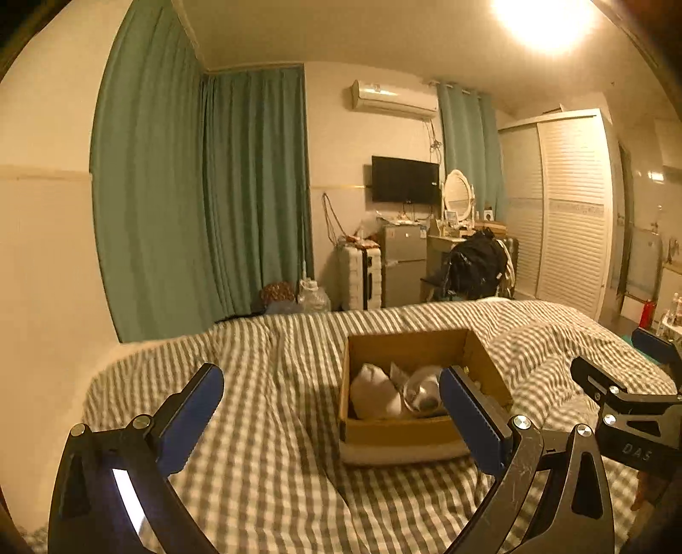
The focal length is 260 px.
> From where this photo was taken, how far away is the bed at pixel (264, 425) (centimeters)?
About 29.0 centimeters.
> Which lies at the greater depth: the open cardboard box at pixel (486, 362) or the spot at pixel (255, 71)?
The spot at pixel (255, 71).
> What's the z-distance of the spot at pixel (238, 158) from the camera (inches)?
About 79.8 inches.
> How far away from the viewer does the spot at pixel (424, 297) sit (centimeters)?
About 188.2 centimeters.
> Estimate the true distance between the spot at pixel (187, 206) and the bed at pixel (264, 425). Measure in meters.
About 1.727 meters.
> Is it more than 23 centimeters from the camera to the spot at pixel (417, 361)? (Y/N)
Y.
